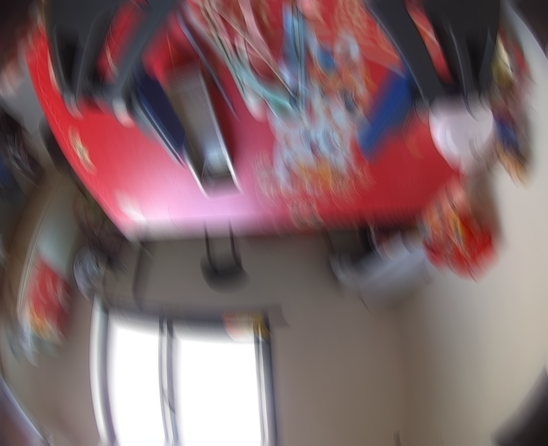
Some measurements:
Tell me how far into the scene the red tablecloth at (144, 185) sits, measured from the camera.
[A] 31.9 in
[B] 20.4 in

B

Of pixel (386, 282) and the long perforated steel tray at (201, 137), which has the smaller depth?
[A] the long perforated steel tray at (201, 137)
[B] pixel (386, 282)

A

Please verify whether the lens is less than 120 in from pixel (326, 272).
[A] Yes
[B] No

A

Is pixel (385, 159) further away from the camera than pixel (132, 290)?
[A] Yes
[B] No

B

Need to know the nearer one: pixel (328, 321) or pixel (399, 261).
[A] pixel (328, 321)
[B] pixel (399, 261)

B

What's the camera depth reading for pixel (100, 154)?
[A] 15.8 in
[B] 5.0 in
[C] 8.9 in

A

